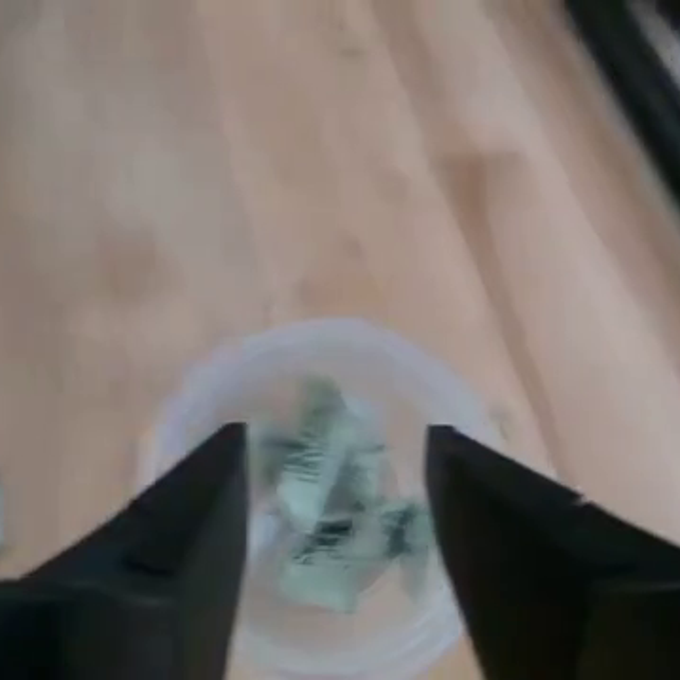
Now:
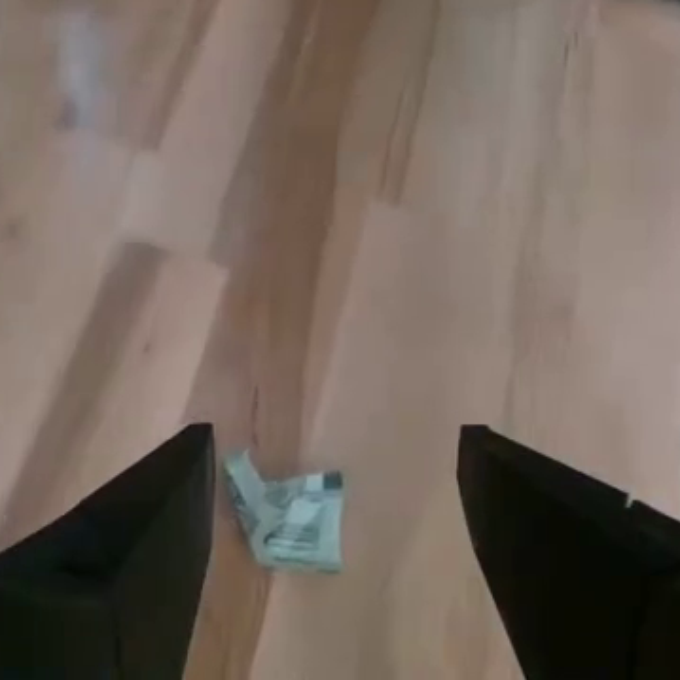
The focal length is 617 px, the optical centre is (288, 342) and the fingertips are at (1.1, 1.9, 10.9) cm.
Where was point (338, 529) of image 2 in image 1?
out of view
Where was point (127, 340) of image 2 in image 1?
out of view
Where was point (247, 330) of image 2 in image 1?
out of view
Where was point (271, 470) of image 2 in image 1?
out of view
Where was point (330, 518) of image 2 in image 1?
out of view
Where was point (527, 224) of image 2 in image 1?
[96, 198]
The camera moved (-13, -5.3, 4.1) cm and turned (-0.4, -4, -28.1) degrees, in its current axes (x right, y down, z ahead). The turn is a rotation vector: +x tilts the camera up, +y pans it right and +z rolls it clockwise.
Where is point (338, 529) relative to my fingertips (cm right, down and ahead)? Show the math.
In image 1: out of view, so can't triangulate
Depth ≈ 20.0 cm
Right of the camera = (x - centre x) * depth / focal length = (338 - 288) * 20.0 / 617 = 1.6 cm
Down from the camera = (y - centre y) * depth / focal length = (529 - 342) * 20.0 / 617 = 6.1 cm
Offset = (right, down, depth) - fingertips = (1.6, 6.1, 20.0) - (1.1, 1.9, 10.9) = (0.5, 4.2, 9.1) cm
If I closed now, would that point be between the fingertips? no
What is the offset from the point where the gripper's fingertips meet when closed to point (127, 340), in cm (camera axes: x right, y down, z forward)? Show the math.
In image 1: out of view, so can't triangulate
Depth ≈ 21.9 cm
Right of the camera = (x - centre x) * depth / focal length = (127 - 288) * 21.9 / 617 = -5.7 cm
Down from the camera = (y - centre y) * depth / focal length = (340 - 342) * 21.9 / 617 = -0.1 cm
Offset = (right, down, depth) - fingertips = (-5.7, -0.1, 21.9) - (1.1, 1.9, 10.9) = (-6.8, -2.0, 11.0) cm
If I closed now, would that point be between the fingertips? no
